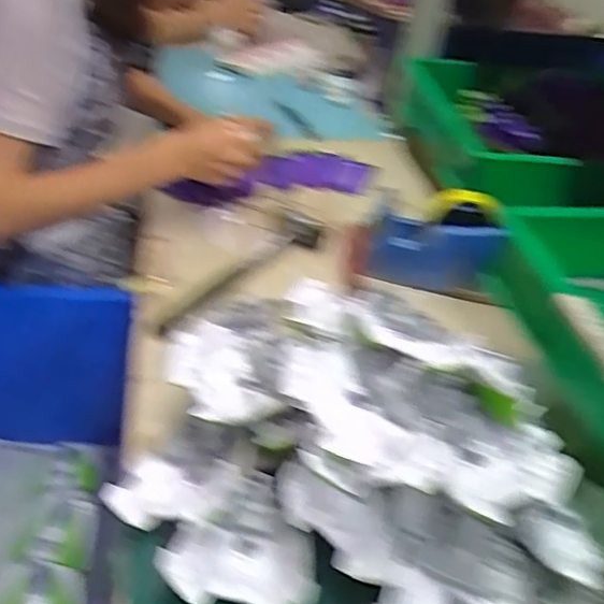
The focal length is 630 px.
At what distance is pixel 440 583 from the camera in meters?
0.44

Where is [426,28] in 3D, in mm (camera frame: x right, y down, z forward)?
(235, -517, 1192)

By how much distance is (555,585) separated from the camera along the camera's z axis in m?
0.47

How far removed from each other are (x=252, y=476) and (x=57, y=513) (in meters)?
0.43

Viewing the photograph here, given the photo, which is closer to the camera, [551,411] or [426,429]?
[426,429]

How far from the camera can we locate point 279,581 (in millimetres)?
453

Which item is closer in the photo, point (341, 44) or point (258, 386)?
point (258, 386)

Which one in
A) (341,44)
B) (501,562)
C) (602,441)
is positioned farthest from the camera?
(341,44)

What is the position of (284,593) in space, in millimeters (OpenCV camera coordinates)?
(-12, 206, 444)

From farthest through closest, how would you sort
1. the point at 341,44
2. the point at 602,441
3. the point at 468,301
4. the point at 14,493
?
the point at 341,44, the point at 14,493, the point at 468,301, the point at 602,441

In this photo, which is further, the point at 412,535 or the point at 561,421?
the point at 561,421

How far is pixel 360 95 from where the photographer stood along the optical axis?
4.051 feet

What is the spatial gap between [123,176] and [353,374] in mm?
397

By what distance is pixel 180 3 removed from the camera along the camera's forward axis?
2.621ft

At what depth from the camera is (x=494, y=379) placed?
0.49 metres

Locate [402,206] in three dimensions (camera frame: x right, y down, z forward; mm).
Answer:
(125, -118, 785)

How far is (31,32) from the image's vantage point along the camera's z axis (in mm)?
655

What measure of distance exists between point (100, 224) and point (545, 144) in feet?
2.03

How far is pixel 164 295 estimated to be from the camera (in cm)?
71.9

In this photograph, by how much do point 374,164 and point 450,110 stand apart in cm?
14.6

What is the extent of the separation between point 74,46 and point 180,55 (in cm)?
70.1

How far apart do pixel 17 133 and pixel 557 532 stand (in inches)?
25.60

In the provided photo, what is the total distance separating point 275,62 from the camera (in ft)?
4.30
